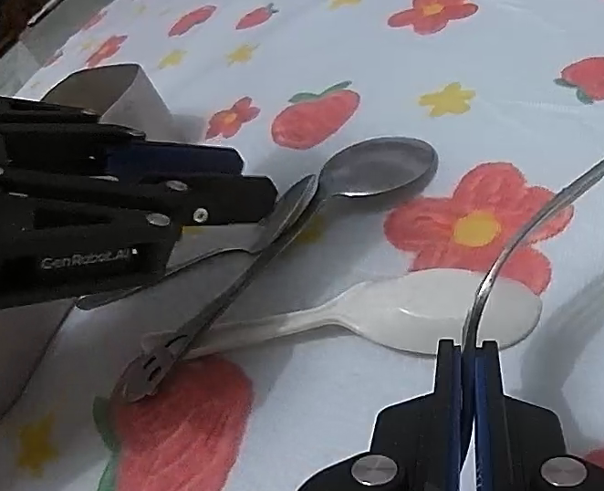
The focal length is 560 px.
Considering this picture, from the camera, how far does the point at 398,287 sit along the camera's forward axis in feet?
0.595

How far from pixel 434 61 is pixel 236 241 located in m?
0.138

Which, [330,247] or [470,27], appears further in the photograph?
[470,27]

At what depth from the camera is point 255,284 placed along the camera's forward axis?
0.749ft

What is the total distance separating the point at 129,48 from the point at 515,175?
443 mm

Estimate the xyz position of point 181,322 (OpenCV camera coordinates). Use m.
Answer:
(-0.052, 0.032, 0.234)

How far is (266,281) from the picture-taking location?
0.743 feet

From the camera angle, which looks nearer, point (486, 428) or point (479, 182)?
point (486, 428)

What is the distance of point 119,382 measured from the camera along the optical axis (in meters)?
0.230

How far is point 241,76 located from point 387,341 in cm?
23.9

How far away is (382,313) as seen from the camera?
0.179 m

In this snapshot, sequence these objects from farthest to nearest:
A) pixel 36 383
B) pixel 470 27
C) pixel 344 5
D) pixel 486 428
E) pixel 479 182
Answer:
pixel 344 5 → pixel 470 27 → pixel 36 383 → pixel 479 182 → pixel 486 428

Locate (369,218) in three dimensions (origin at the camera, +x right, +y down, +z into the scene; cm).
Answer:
(2.7, -1.1, 22.4)

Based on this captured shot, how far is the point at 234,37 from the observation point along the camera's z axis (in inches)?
16.19

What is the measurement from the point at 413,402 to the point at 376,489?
0.026 meters

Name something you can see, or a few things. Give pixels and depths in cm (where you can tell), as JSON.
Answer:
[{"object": "metal fork", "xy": [536, 222]}, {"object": "crossed spoons", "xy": [379, 168], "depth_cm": 23.3}]

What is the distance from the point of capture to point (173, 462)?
19.2 centimetres

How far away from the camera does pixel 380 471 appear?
82 mm
